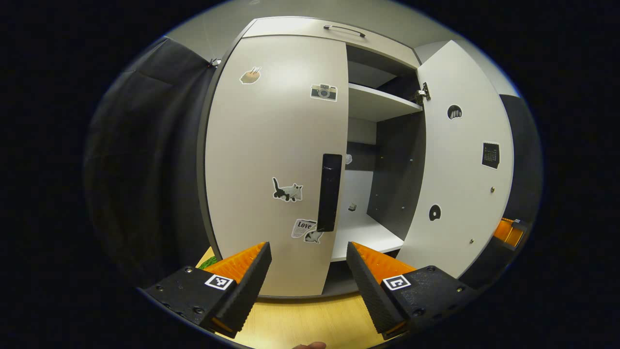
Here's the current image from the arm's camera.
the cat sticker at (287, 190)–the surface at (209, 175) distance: 13.9 centimeters.
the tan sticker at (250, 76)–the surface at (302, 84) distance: 9.2 centimeters.
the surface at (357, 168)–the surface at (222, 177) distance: 47.7 centimeters.
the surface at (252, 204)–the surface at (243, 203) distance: 1.5 centimeters.
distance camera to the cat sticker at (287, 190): 25.0 centimeters.
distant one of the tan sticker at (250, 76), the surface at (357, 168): The surface at (357, 168).
